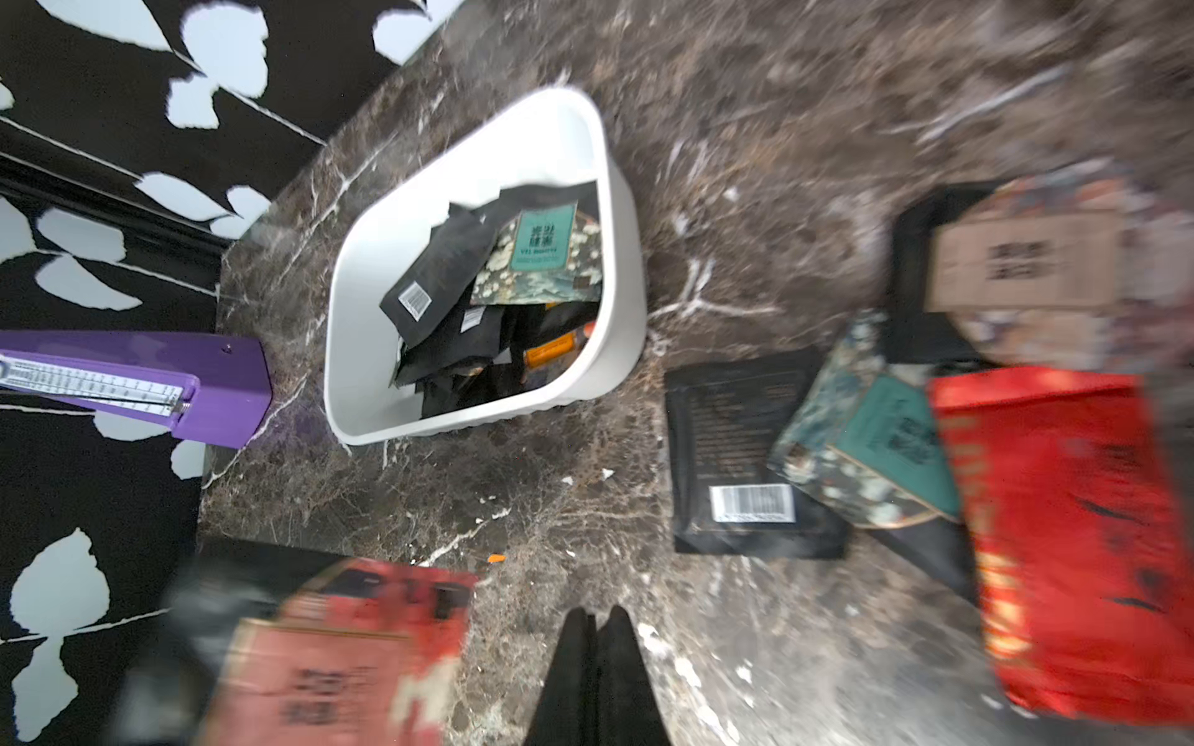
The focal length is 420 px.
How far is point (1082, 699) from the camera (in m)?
0.14
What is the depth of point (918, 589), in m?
0.17
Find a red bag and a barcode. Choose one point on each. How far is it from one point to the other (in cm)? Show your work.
Red bag: pixel (1046, 436), depth ≈ 14.8 cm
Barcode: pixel (744, 503), depth ≈ 20.3 cm
Gap in the image plane ≈ 9.5 cm
Depth gap = 20.3 − 14.8 = 5.5 cm
Straight-line distance = √(gap in the image plane² + depth gap²) = √(9.5² + 5.5²) = 11.0 cm
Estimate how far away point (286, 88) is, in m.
0.49
